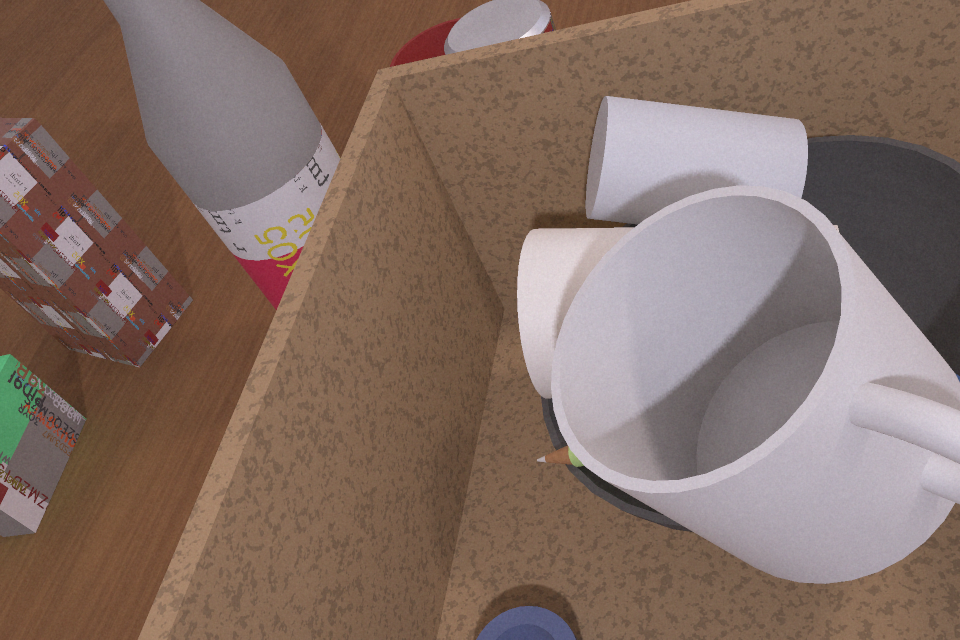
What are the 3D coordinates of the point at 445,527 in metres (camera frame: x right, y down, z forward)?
(-0.017, 0.100, 0.414)

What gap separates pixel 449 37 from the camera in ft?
1.677

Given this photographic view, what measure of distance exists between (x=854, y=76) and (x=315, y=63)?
58.2cm

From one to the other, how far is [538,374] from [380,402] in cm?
7.7

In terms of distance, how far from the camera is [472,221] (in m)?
0.467

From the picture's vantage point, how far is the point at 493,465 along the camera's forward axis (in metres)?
0.447

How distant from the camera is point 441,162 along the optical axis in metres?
0.438

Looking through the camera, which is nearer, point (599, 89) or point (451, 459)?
point (599, 89)

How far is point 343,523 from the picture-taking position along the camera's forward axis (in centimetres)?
32.9

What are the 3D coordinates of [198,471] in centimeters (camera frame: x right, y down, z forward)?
(-17.1, 9.2, 52.2)

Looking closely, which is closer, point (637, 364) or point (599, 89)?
point (637, 364)

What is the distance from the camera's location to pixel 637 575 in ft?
1.252

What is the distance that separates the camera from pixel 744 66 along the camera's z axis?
0.366 metres

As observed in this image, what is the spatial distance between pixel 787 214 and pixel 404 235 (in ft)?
0.708

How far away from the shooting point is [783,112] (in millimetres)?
380

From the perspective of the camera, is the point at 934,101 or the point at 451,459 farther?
the point at 451,459

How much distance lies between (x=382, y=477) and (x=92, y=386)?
1.139 ft
